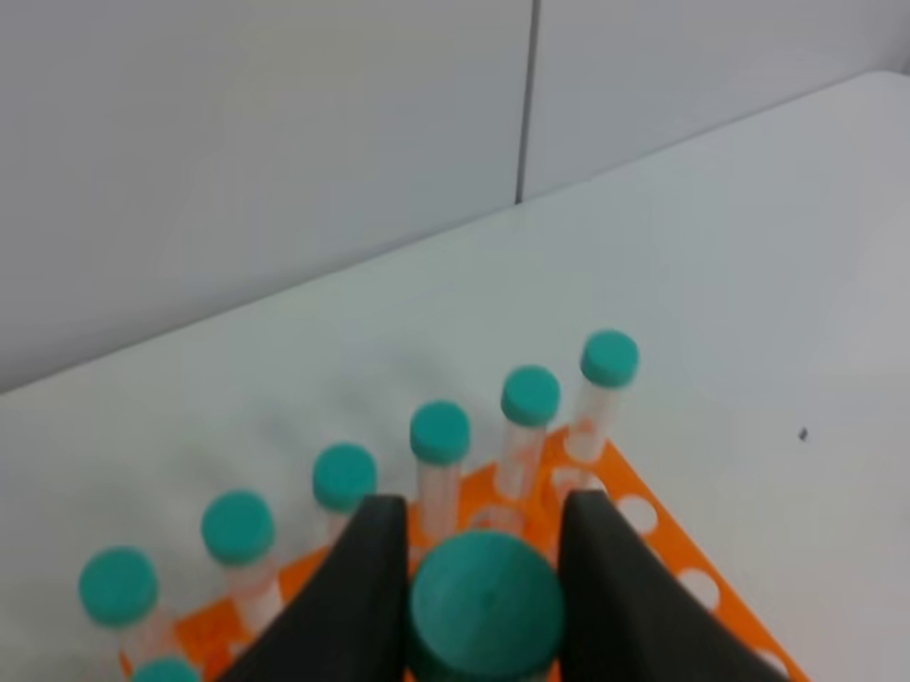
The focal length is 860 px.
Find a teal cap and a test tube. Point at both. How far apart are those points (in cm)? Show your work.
Teal cap: at (118, 583), depth ≈ 24.3 cm
Test tube: at (238, 526), depth ≈ 25.6 cm
Gap across the image ≈ 3.2 cm
Depth gap = 25.6 − 24.3 = 1.3 cm
Straight-line distance = √(gap across the image² + depth gap²) = √(3.2² + 1.3²) = 3.5 cm
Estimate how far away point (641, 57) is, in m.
0.513
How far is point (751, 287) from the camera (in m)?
0.495
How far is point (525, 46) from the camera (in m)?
0.458
